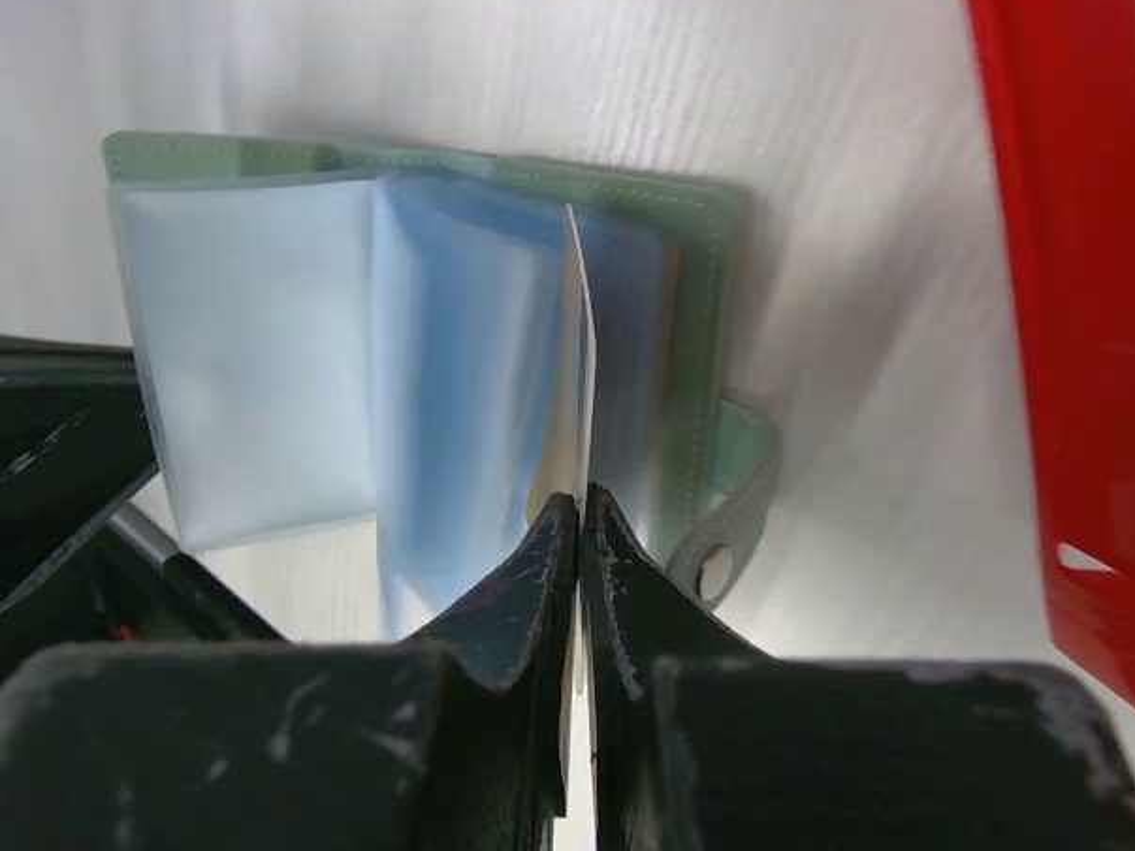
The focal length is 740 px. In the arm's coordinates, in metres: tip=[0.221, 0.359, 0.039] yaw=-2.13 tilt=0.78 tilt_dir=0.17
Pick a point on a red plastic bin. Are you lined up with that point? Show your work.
Red plastic bin: pixel (1102, 287)
Going straight down, the gripper lands at: (621, 480)
Error right in the picture: about 0.078 m
Error up in the picture: about 0.054 m
Picture right, in the arm's axes = (cos(yaw), sin(yaw)) = (cos(-2.13), sin(-2.13)) = (-0.531, -0.848)
Picture up, in the arm's axes = (-sin(yaw), cos(yaw)) = (0.848, -0.531)
Move = error right * picture right + error up * picture up = 0.078 * (-0.531, -0.848) + 0.054 * (0.848, -0.531) = (0.004, -0.095) m
Goal = tip + move = (0.221, 0.359) + (0.004, -0.095) = (0.225, 0.264) m
Length of the move = sqrt(0.004^2 + (-0.095)^2) = 0.095 m
Lined up (within 0.02 m)? 0.095 >= 0.02, so no
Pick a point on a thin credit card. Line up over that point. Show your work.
Thin credit card: pixel (576, 371)
Going straight down, the gripper lands at: (621, 480)
Error right in the picture: about -0.004 m
Error up in the picture: about 0.027 m
Picture right, in the arm's axes = (cos(yaw), sin(yaw)) = (cos(-2.13), sin(-2.13)) = (-0.531, -0.848)
Picture up, in the arm's axes = (-sin(yaw), cos(yaw)) = (0.848, -0.531)
Move = error right * picture right + error up * picture up = -0.004 * (-0.531, -0.848) + 0.027 * (0.848, -0.531) = (0.025, -0.011) m
Goal = tip + move = (0.221, 0.359) + (0.025, -0.011) = (0.246, 0.348) m
Length of the move = sqrt(0.025^2 + (-0.011)^2) = 0.027 m
Lined up before the move (within 0.02 m)? 0.027 >= 0.02, so no
